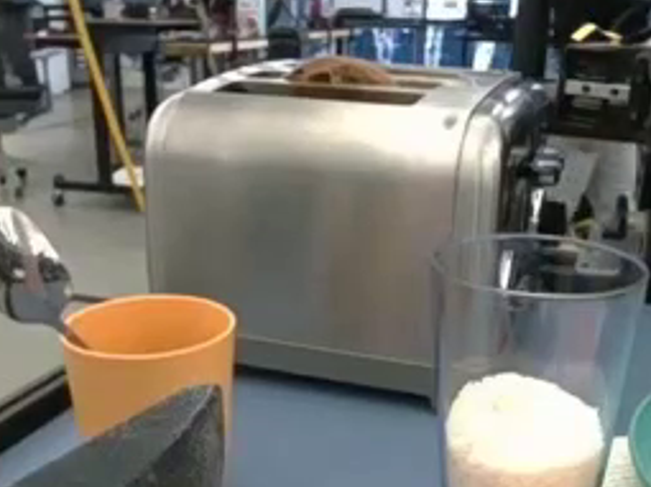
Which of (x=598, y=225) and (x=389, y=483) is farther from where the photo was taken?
(x=598, y=225)

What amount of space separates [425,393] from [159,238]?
206 mm

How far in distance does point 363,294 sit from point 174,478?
1.445ft

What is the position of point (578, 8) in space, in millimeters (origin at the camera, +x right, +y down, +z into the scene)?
(358, -331, 1163)

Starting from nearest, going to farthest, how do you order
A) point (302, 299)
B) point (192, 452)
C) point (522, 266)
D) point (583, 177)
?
1. point (192, 452)
2. point (522, 266)
3. point (302, 299)
4. point (583, 177)

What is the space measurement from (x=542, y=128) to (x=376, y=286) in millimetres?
204

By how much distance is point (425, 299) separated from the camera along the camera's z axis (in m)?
0.511

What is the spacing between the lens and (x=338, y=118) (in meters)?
0.522

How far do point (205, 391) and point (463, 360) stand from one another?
235mm

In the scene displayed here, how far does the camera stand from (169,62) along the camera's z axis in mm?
3861

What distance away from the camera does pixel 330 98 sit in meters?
0.563

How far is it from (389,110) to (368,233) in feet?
0.254

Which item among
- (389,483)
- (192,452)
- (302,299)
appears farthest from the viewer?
(302,299)

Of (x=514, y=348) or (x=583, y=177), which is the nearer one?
(x=514, y=348)

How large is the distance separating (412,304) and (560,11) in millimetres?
812

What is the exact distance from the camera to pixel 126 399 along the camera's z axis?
1.207ft

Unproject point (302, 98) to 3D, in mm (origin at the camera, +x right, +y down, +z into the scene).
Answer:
(-14, -97, 565)

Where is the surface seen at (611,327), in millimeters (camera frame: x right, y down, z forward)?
(110, 32, 310)

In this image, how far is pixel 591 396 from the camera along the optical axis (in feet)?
1.052

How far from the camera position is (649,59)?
1.838 ft

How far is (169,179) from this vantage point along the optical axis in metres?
0.552

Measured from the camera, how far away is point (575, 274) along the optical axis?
36.0 cm

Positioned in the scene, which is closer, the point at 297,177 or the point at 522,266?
the point at 522,266
